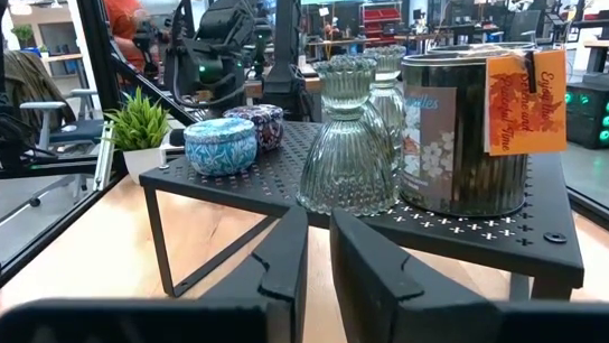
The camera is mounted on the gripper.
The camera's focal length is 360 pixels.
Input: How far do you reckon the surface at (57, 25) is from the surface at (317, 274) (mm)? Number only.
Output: 4335
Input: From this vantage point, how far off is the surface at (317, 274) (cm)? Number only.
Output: 40.8
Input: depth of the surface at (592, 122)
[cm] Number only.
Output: 334.2
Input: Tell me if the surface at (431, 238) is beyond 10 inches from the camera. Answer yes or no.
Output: No.
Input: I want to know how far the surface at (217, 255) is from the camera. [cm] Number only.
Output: 43.7
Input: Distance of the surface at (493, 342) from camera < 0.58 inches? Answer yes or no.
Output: No.
